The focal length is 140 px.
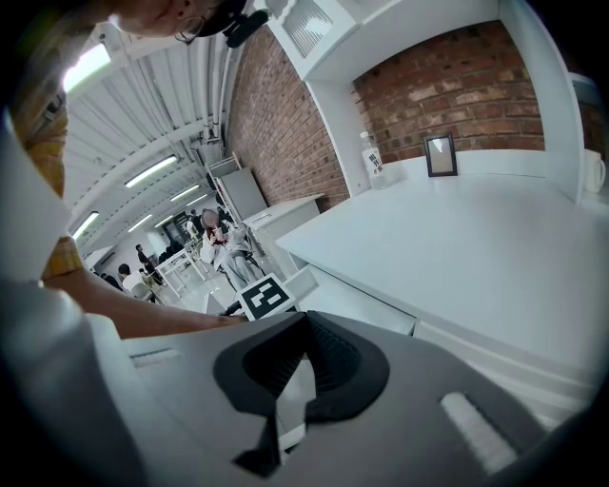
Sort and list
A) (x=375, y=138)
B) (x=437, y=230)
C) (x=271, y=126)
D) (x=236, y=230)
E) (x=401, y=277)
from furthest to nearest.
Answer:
(x=236, y=230)
(x=271, y=126)
(x=375, y=138)
(x=437, y=230)
(x=401, y=277)

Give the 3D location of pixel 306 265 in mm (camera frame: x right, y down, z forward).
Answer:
(1, 79, 456)

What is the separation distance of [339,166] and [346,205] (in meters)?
0.534

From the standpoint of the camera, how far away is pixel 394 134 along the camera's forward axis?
1.591 feet

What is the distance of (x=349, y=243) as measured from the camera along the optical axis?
24.4cm

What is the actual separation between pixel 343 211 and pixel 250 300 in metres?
0.346

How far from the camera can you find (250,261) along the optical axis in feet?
4.731

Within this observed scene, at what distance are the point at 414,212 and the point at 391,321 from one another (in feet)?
0.708

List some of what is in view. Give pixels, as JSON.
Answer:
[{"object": "clear bottle", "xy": [371, 161]}, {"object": "red brick wall", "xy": [448, 95]}]

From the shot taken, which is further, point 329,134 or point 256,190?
point 256,190

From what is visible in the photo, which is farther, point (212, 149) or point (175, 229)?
point (175, 229)

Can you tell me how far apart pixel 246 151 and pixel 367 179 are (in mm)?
2137

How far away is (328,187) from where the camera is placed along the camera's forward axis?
1035mm

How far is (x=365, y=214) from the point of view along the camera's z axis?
1.077ft

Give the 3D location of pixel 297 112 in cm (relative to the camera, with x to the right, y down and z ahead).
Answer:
(-6.5, -91.2, 81.2)

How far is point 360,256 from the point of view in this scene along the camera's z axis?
0.653 feet

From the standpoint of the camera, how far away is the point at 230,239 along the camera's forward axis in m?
1.470

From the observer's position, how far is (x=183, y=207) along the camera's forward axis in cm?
346.2
